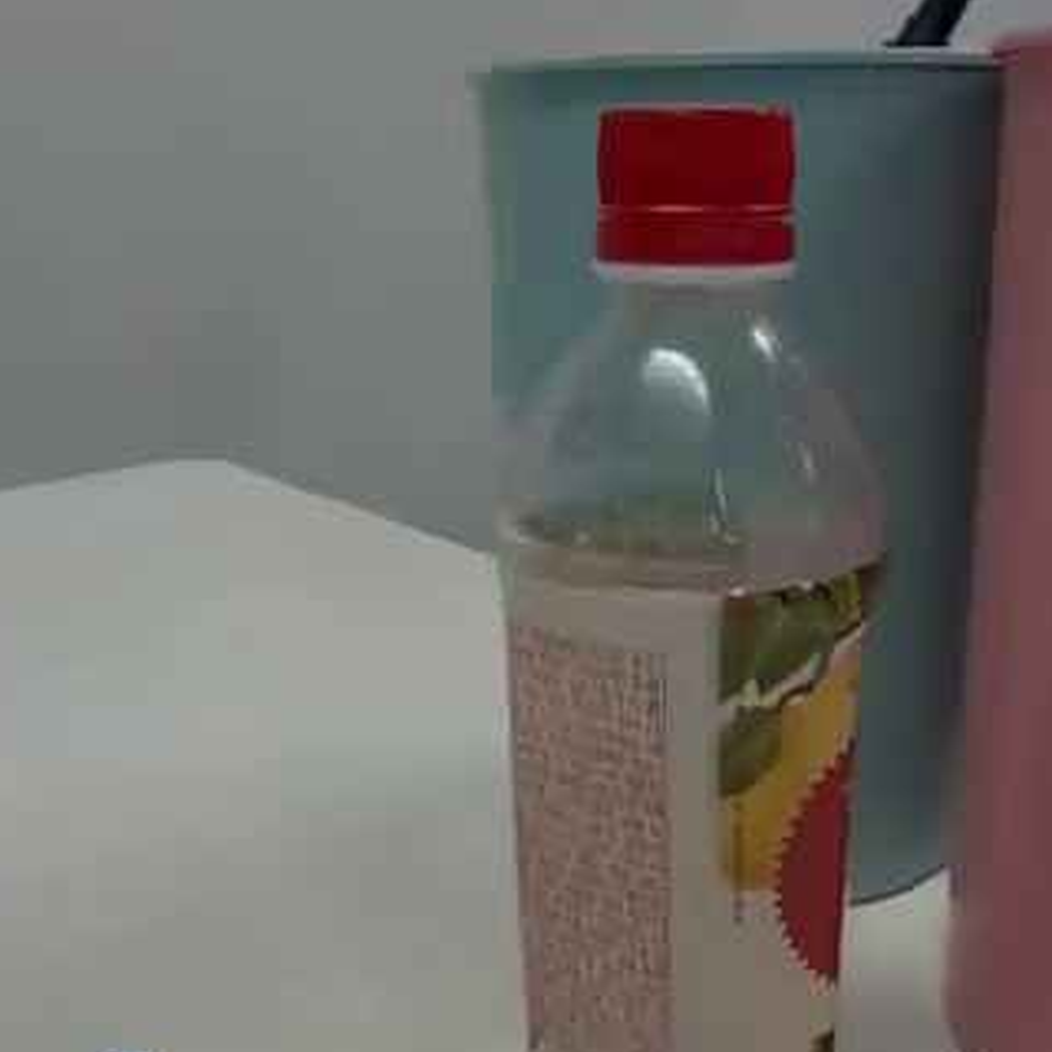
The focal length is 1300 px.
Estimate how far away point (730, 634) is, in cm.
19.8
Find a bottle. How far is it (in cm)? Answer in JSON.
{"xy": [690, 562], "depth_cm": 19.5}
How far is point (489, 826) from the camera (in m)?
0.419
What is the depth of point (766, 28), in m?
1.794
